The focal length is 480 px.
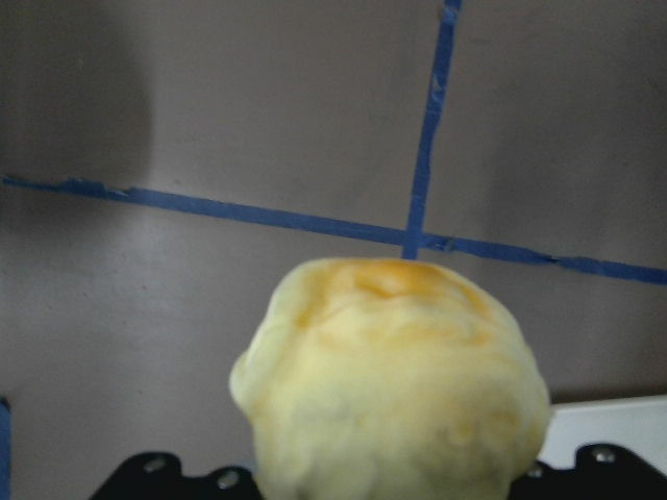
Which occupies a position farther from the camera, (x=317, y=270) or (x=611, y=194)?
(x=611, y=194)

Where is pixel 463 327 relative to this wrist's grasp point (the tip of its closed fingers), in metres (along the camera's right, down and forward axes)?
(0.031, -0.033, 0.003)

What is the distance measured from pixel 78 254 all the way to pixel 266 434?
0.684 feet

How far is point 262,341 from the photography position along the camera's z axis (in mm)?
177

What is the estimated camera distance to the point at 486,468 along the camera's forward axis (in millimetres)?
111

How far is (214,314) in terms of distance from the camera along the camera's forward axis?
0.306 meters

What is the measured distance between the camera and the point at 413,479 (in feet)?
0.413

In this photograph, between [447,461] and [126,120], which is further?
[126,120]

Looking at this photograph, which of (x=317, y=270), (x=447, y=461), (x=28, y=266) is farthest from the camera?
(x=28, y=266)

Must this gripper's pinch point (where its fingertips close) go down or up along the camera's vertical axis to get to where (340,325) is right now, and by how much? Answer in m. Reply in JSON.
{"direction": "up", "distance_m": 0.033}

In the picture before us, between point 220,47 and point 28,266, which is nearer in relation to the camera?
point 220,47

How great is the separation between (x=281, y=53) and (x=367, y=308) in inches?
7.03

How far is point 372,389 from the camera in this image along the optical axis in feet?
0.486

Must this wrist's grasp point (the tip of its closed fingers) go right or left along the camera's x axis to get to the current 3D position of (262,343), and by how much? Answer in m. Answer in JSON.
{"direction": "left", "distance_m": 0.039}

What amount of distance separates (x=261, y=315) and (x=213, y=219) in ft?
0.222

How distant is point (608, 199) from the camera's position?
0.300 m

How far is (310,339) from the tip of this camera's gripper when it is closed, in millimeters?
36

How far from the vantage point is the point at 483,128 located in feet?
0.949

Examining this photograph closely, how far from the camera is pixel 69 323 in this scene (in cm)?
30.4

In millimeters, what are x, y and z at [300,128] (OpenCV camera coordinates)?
(-23, -70, 286)

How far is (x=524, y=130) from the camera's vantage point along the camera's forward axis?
0.290 m

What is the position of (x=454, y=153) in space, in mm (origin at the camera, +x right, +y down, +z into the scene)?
(70, -56, 292)

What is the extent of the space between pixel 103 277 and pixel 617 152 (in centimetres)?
32.6

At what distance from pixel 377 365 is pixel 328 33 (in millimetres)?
204

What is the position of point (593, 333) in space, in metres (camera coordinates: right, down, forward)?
(0.167, 0.057, 0.317)

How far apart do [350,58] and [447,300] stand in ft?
0.562

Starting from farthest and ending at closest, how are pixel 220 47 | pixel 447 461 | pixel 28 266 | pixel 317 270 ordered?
pixel 28 266
pixel 220 47
pixel 317 270
pixel 447 461
